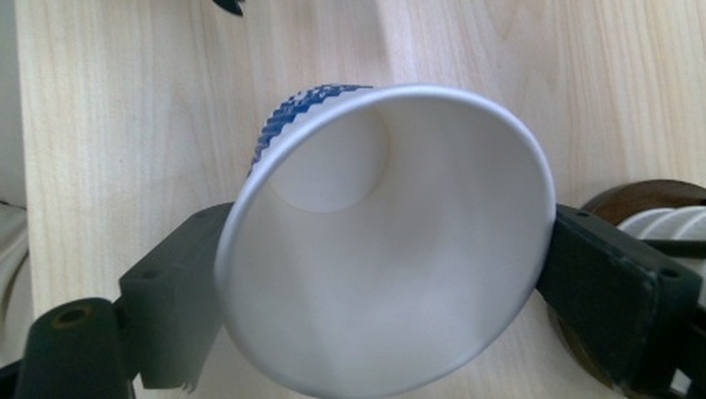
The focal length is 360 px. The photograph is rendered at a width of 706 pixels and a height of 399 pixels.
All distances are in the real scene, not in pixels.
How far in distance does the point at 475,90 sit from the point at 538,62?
3.8 cm

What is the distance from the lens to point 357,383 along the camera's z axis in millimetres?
89

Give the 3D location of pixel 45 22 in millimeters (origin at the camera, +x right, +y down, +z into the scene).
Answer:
(-147, -85, 172)

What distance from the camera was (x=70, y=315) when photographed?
61 millimetres

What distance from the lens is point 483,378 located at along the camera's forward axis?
172 millimetres

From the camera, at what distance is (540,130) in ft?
0.60

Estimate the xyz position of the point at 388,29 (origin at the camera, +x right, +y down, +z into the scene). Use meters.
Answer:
(0.018, -0.086, 0.182)

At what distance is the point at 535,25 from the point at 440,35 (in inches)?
2.02

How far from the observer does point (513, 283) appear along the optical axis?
0.09 metres

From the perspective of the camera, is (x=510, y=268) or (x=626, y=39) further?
(x=626, y=39)

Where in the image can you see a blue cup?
(383, 241)

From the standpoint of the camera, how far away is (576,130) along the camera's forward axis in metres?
0.18

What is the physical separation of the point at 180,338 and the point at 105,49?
16.9cm

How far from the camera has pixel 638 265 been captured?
0.07m

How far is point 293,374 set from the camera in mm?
82

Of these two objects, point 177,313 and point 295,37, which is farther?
point 295,37

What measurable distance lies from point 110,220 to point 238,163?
0.210 feet
